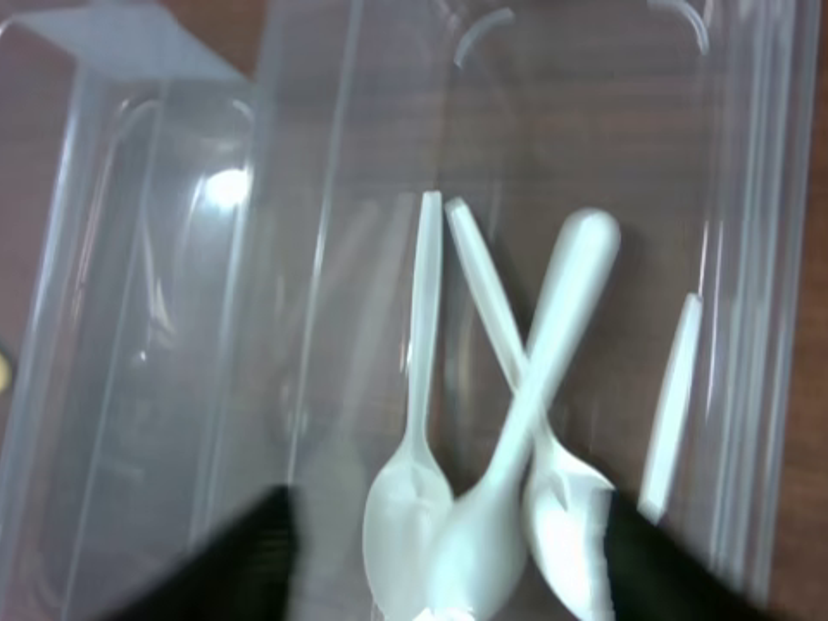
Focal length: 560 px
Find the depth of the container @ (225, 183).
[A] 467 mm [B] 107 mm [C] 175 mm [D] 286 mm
D
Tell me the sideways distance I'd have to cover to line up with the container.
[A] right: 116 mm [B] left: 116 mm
B
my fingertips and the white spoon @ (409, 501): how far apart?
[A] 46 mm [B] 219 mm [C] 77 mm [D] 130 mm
D
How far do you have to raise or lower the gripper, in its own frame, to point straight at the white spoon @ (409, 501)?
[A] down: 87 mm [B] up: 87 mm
A
